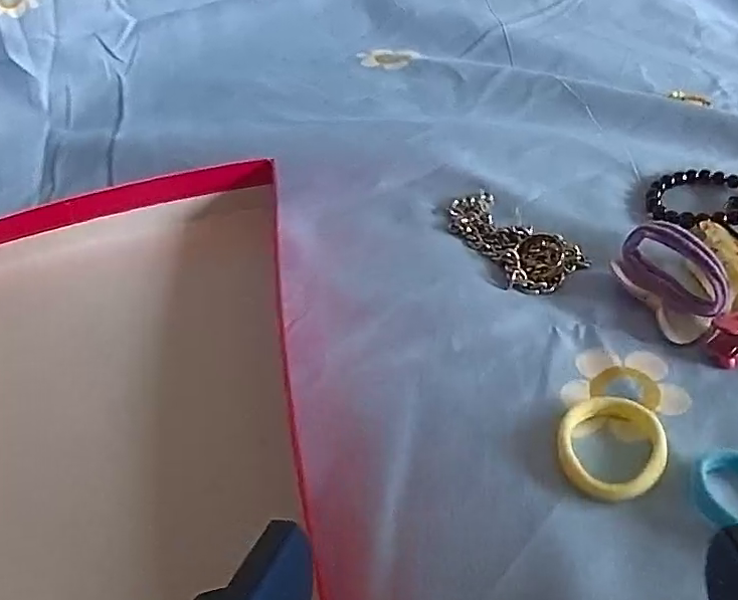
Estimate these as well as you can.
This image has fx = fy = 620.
the point at column 469, row 459-the point at column 72, row 178 closer to camera	the point at column 469, row 459
closer one (the point at column 614, row 361, the point at column 455, row 13)	the point at column 614, row 361
the point at column 293, row 321 distance from lens	25.5 centimeters
estimated depth of the point at column 191, row 443	21.2 centimeters
the point at column 191, row 443 to the point at column 614, row 361 straight line	15.7 centimeters
Distance (the point at column 455, row 13, the point at column 469, row 459)	37.7 centimeters
